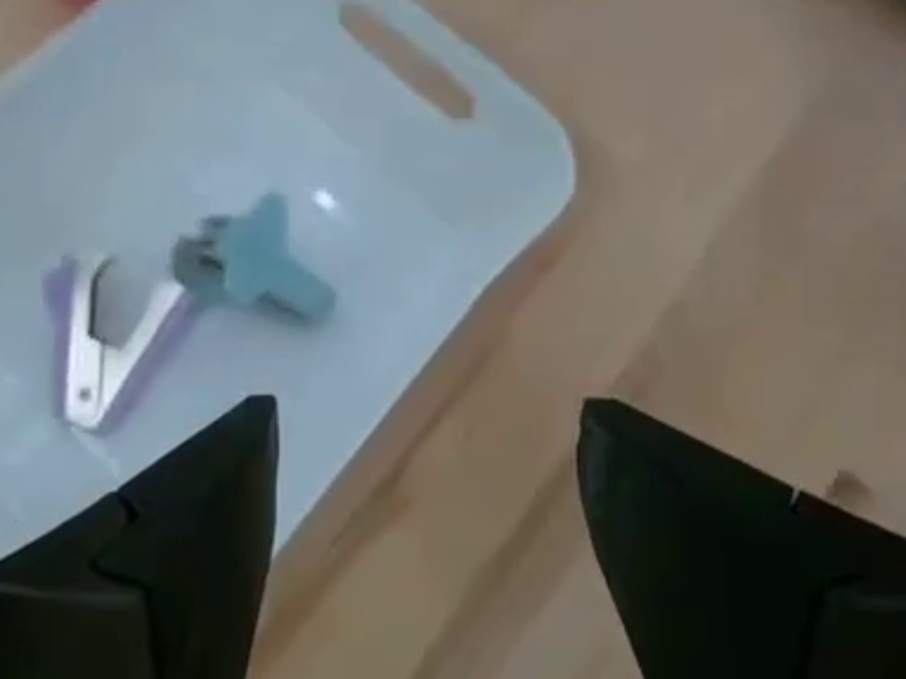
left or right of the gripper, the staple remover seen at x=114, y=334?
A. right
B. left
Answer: B
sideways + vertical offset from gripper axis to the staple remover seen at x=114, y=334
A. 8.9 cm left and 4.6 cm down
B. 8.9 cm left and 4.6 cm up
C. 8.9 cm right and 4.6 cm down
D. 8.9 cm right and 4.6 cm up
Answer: A
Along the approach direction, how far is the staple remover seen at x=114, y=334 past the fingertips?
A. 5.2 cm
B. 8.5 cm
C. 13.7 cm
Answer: C
